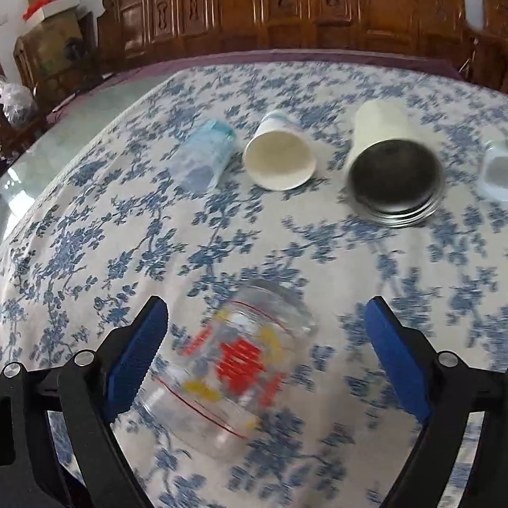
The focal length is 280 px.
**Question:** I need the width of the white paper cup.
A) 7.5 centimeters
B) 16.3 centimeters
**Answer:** A)

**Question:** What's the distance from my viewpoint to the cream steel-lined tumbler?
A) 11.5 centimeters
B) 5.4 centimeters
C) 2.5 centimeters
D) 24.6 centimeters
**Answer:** D)

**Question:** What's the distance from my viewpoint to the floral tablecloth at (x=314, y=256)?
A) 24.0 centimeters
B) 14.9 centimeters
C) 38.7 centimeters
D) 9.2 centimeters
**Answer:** A)

